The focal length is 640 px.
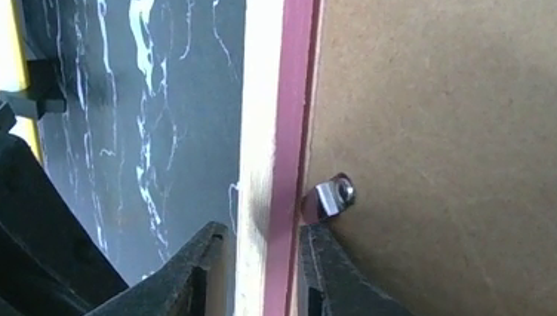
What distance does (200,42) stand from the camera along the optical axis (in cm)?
21.3

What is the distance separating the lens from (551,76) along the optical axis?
90mm

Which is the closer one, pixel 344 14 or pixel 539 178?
pixel 539 178

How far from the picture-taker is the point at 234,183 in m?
0.214

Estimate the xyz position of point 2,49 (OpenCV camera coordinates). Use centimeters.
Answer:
(-16.9, -6.6, 39.5)

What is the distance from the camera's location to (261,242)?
163mm

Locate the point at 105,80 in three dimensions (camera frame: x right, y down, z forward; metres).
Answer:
(-0.087, -0.039, 0.326)

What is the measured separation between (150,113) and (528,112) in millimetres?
202

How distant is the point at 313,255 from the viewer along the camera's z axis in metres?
0.119

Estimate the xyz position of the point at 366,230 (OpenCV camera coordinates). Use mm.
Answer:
(19, 15, 135)

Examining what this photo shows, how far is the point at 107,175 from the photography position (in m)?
0.366

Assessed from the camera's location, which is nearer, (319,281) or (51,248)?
(319,281)

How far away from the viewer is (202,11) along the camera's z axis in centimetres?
20.7

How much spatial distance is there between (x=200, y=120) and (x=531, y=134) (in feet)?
0.486

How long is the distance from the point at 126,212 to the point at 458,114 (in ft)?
0.882

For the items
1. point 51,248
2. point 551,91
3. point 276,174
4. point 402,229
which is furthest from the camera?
point 51,248

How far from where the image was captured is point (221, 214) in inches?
9.07

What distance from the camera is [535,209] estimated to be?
9.8cm

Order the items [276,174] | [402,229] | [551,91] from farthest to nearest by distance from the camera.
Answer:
[276,174] > [402,229] > [551,91]

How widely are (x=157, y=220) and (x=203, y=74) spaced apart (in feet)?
0.345

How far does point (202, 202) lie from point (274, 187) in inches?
3.78

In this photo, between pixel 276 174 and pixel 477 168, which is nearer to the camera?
pixel 477 168
